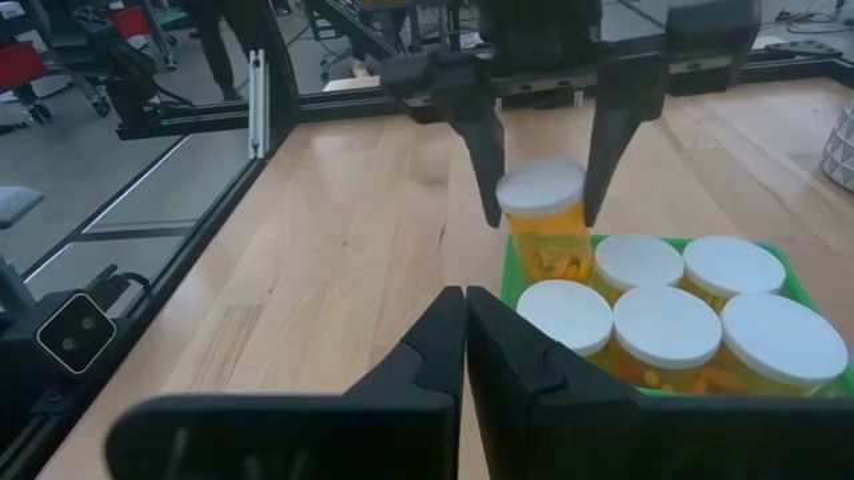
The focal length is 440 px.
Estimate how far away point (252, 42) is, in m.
0.570
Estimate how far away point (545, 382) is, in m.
0.061
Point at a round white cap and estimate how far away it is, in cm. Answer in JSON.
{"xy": [781, 339], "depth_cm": 18.3}
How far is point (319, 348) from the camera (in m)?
0.300
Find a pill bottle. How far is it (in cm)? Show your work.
Location: (541, 188)
Edge pixels: (538, 160), (549, 278)
Size in pixels = sqrt((549 - 538)^2 + (278 - 160)^2) = 119 px
True size ≈ 6.4 cm
Distance from the camera = focal length * true size / size in pixels = 440 * 6.4 / 119 = 23.7 cm
